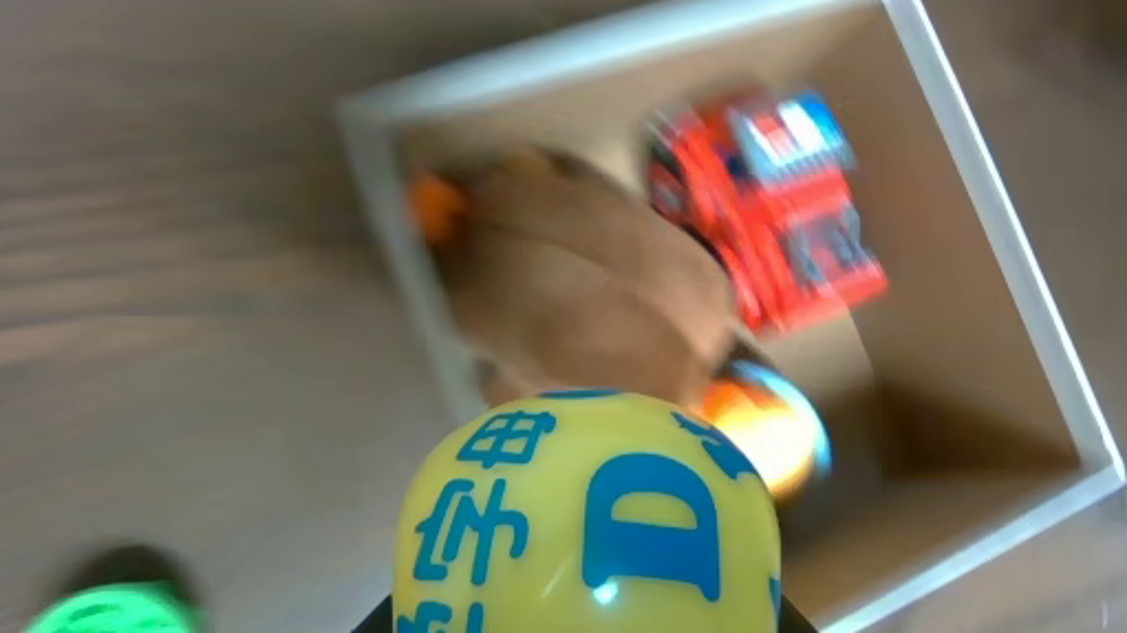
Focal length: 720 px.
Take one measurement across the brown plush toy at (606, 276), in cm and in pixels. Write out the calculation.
Actual size ≈ 9.5 cm
Edges: (441, 274), (726, 278)
Size in the image = √((726 - 441)² + (278 - 274)²) = 285 px
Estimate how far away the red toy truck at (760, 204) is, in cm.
26.4
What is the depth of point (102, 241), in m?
0.268
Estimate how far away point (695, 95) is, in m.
0.276
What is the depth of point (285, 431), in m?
0.274
